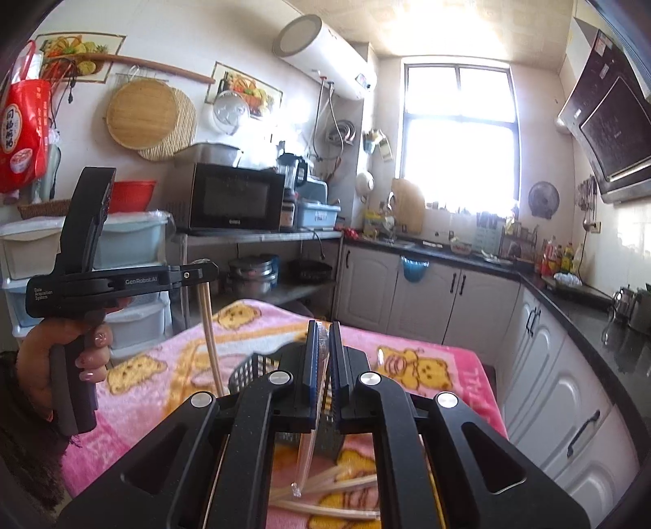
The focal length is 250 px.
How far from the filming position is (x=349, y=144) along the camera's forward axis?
6.246 feet

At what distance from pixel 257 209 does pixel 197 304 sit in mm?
539

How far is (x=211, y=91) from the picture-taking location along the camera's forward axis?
1029 millimetres

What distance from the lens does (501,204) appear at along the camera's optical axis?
1643mm

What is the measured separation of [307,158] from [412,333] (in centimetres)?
152.7

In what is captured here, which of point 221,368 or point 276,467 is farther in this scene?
point 221,368

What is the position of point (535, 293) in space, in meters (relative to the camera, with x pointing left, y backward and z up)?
(-1.000, -0.859, -0.121)

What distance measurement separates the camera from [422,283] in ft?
4.976

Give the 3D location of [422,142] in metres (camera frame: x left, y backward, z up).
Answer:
(-0.924, -1.978, 1.162)

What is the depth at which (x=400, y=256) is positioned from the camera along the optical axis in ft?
5.177

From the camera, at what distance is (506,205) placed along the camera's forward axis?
161.0cm

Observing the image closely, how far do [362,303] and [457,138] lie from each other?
169.5cm

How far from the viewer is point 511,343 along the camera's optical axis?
1070mm

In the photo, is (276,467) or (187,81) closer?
(276,467)

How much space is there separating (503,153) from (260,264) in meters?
2.148

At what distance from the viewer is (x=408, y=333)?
1.621 meters

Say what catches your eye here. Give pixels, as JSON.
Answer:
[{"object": "chopsticks", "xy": [212, 342]}, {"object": "dark mesh utensil holder", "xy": [248, 368]}]

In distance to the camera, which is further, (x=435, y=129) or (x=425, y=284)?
(x=435, y=129)
